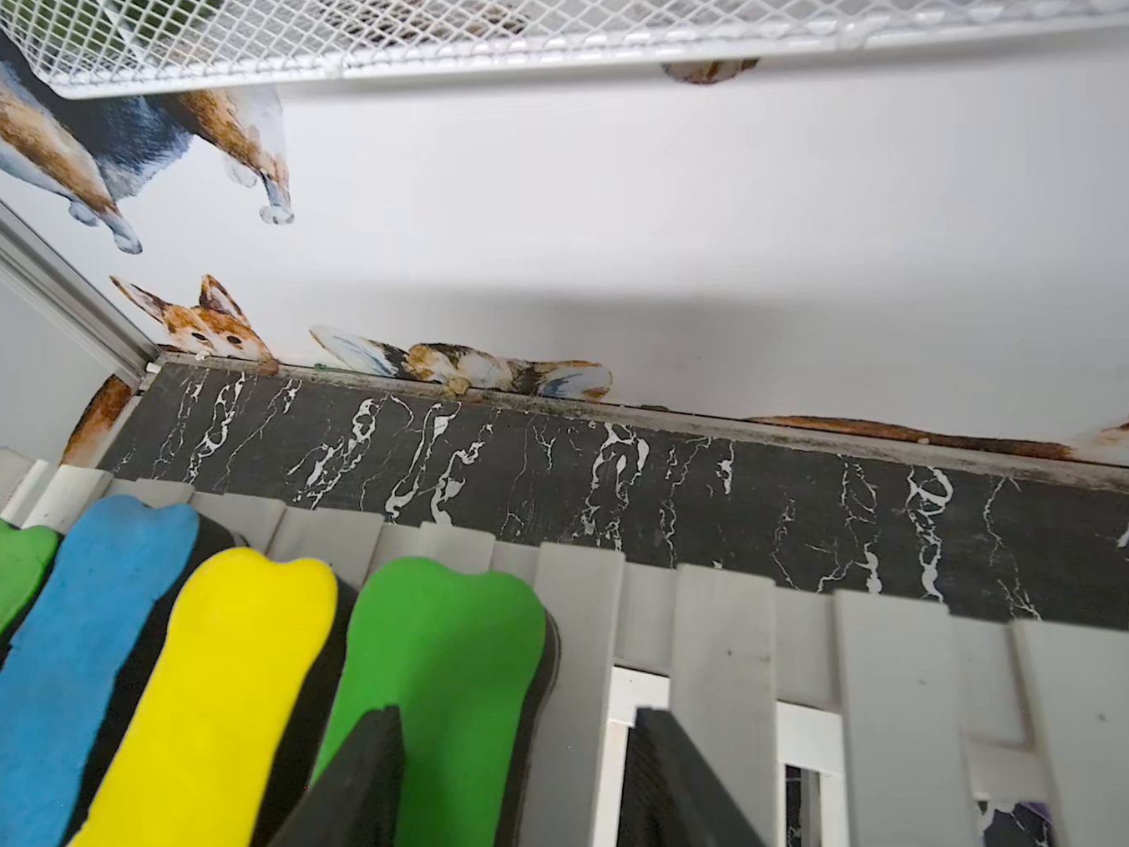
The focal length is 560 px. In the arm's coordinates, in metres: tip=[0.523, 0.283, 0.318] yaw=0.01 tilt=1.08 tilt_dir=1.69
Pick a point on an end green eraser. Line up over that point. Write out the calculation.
End green eraser: pixel (437, 672)
Spot straight below the gripper: (523, 738)
Error right in the picture ≈ -0.016 m
Error up in the picture ≈ 0.010 m
Picture right, in the arm's axes = (cos(yaw), sin(yaw)) = (cos(0.01), sin(0.01)) = (1.000, 0.010)
Picture up, in the arm's axes = (-sin(yaw), cos(yaw)) = (-0.010, 1.000)
Move = error right × picture right + error up × picture up = -0.016 × (1.000, 0.010) + 0.010 × (-0.010, 1.000) = (-0.016, 0.010) m
Target = tip + move = (0.523, 0.283) + (-0.016, 0.010) = (0.507, 0.293) m
Length of the move = √((-0.016)² + 0.010²) = 0.019 m
Lined up before moving (within 0.02 m)? 0.019 < 0.02, so yes
